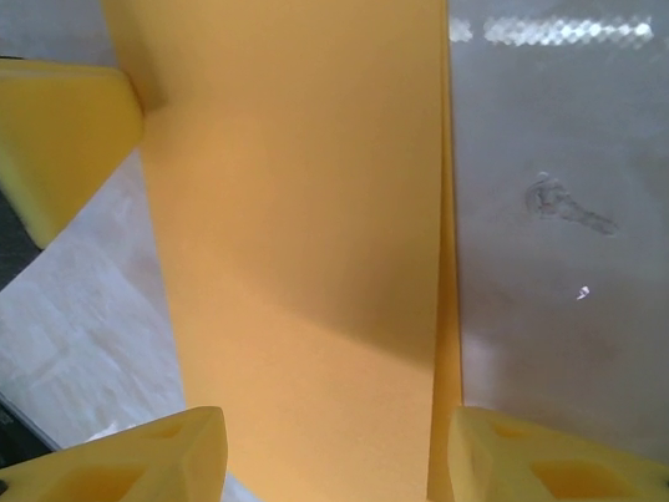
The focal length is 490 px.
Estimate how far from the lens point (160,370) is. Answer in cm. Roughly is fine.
18 cm
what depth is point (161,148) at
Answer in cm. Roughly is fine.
13 cm
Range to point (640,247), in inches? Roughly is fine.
3 in
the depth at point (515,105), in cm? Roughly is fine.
7 cm
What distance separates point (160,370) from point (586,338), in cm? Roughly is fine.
15 cm
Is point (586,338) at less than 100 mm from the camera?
Yes
